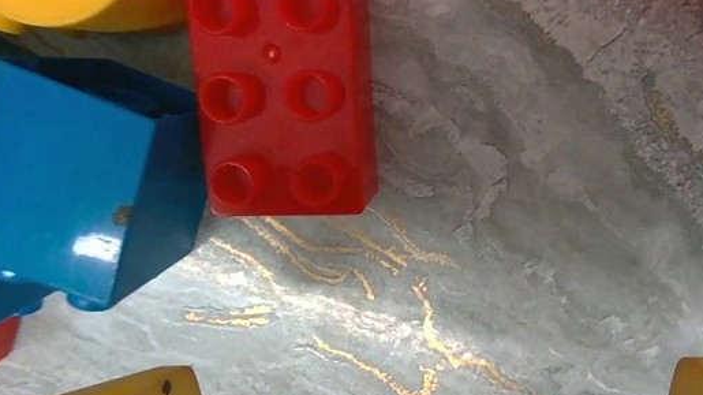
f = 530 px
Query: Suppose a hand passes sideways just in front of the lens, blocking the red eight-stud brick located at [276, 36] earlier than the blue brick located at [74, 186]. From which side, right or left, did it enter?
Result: Right.
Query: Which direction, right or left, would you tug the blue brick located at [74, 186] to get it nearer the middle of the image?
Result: Right.
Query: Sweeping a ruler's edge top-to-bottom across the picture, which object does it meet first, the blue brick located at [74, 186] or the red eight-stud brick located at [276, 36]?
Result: The red eight-stud brick.
